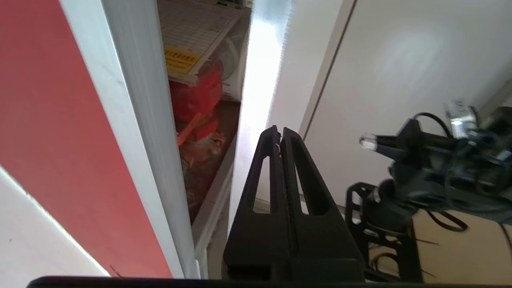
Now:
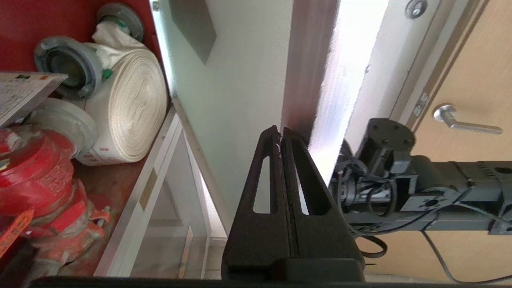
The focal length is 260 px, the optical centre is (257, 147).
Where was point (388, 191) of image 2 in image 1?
[495, 174]
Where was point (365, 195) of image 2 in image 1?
[472, 174]
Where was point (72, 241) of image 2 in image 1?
[199, 148]
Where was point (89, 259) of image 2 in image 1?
[205, 170]
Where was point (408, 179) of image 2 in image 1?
out of view
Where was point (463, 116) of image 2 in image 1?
out of view
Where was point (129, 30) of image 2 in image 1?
out of view
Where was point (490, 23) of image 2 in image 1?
out of view
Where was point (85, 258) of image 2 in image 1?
[200, 166]
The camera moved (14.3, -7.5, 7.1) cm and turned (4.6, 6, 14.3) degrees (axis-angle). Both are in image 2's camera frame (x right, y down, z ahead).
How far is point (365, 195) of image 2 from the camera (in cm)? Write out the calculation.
Same point in image 1: (472, 174)
Lens distortion: small
Corrected for the turn = (472, 174) rotated by (-4.6, -6, -14.3) degrees = (433, 145)
Disparity in x = 433 - 365 = 68 px
Pixels from centre = 433 - 257 = 176 px
Depth = (focal length · move right - pixels from centre · move ahead) / disparity = (260 · 14.3 - 176 · 7.1) / 68 = (3718 - 1249.6) / 68 = 2468.4 / 68 = 36.3 cm
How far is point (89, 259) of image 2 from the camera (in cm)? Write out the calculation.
Same point in image 1: (205, 170)
Lens distortion: small
Corrected for the turn = (205, 170) rotated by (-4.6, -6, -14.3) degrees = (186, 208)
Disparity in x = 186 - 89 = 97 px
Pixels from centre = 186 - 257 = -71 px
Depth = (focal length · move right - pixels from centre · move ahead) / disparity = (260 · 14.3 - (-71) · 7.1) / 97 = (3718 - (-504.1)) / 97 = 4222.1 / 97 = 43.5 cm
